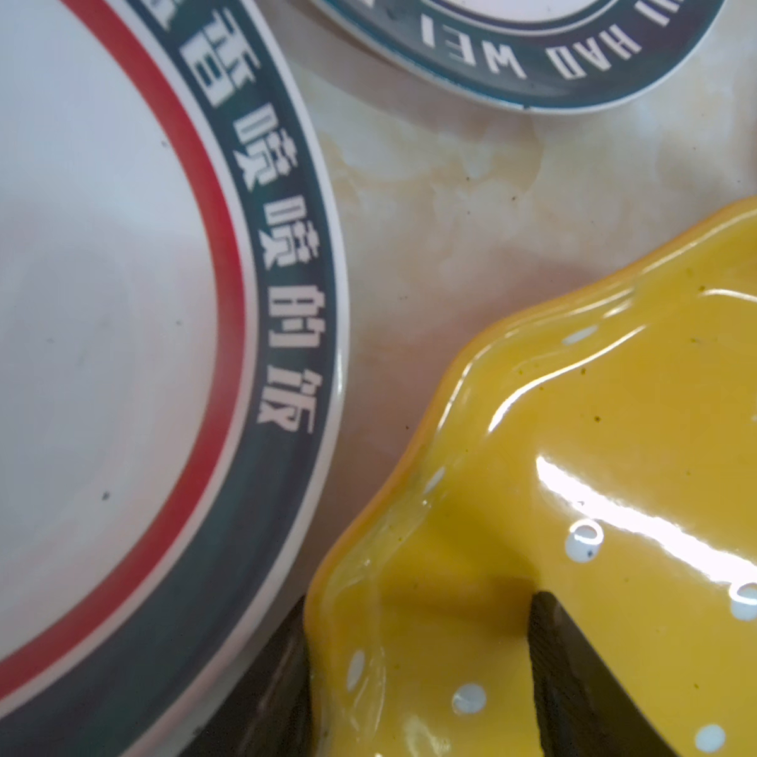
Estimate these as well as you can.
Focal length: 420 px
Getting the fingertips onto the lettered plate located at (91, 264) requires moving 6.5 centimeters to the left, 6.9 centimeters up and 1.8 centimeters forward.
